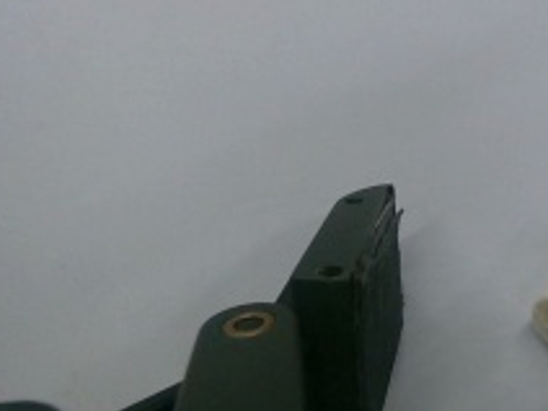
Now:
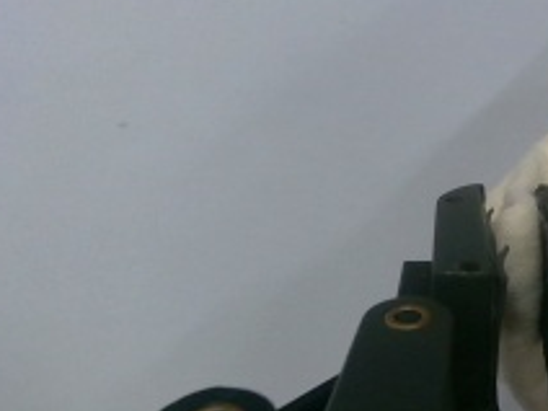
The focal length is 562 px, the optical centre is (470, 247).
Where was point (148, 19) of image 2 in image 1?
out of view
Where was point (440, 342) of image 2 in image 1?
on the gripper
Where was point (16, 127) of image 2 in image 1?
out of view
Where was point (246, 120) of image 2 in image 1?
out of view
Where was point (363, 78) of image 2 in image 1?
out of view
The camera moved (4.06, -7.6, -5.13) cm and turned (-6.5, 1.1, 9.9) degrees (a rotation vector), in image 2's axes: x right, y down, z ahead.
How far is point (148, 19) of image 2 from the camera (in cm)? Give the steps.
Same point in image 1: out of view, so can't triangulate
Depth: about 22.6 cm
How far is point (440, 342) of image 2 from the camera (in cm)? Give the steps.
Same point in image 1: it moves with the camera, so can't triangulate
Depth: about 7.2 cm
